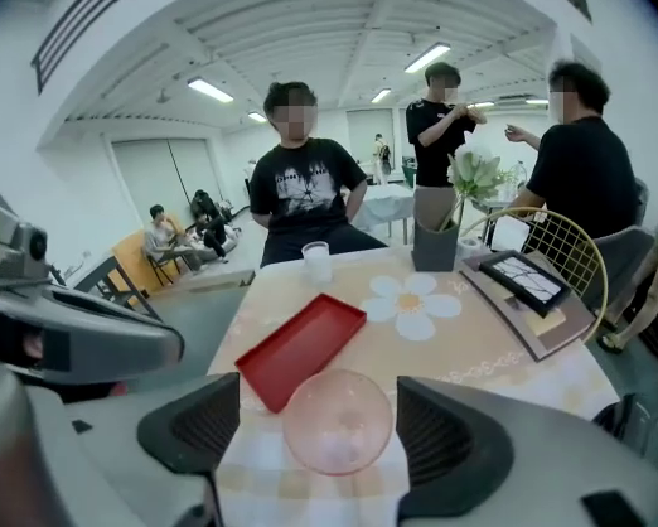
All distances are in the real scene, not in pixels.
Q: Please determine how far apart the spot at pixel column 184, row 245 and the spot at pixel column 277, row 359 are.
A: From the spot at pixel column 184, row 245 to the spot at pixel column 277, row 359 it is 10.0 ft.
Q: Of the two, the spot at pixel column 184, row 245 and the spot at pixel column 352, row 116, which is closest to the camera?
A: Of the spot at pixel column 184, row 245 and the spot at pixel column 352, row 116, the one in front from the camera's view is the spot at pixel column 184, row 245.
Q: the depth at the spot at pixel column 164, row 318?
A: The spot at pixel column 164, row 318 has a depth from the camera of 4.7 ft.
Q: How far is the spot at pixel column 168, row 236 from where the picture was taken?
A: From the lens, the spot at pixel column 168, row 236 is about 7.4 ft away.
Q: how far is the spot at pixel column 352, row 139 from the spot at pixel column 193, row 192 in real life
A: The distance separating the spot at pixel column 193, row 192 and the spot at pixel column 352, row 139 is roughly 13.7 ft.
Q: Distance from the spot at pixel column 168, row 236 to the spot at pixel column 352, row 116?
A: The direct distance between the spot at pixel column 352, row 116 and the spot at pixel column 168, row 236 works out to 16.8 ft.
Q: i need the depth for the spot at pixel column 193, row 192
A: In camera coordinates, the spot at pixel column 193, row 192 has a depth of 11.7 ft.
